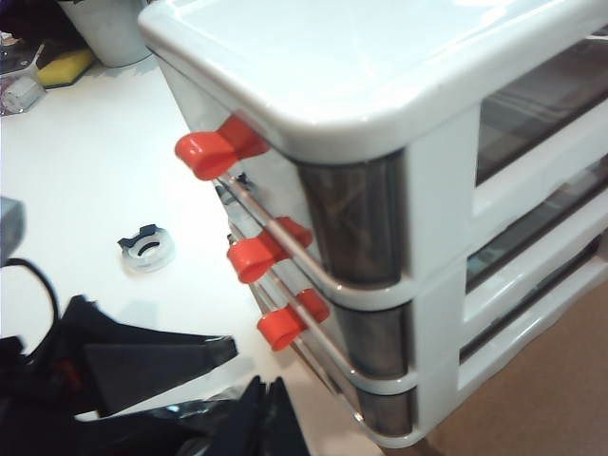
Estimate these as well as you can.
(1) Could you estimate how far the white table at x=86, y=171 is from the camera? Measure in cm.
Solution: 57.9 cm from the camera.
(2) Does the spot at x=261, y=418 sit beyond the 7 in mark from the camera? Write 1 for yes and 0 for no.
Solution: 0
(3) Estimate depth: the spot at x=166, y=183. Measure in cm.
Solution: 52.0 cm from the camera.
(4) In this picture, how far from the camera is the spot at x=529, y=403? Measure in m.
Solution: It's 0.184 m away.
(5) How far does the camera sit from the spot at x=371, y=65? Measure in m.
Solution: It's 0.095 m away.
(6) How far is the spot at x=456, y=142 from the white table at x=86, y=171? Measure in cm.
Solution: That's roughly 58.8 cm.
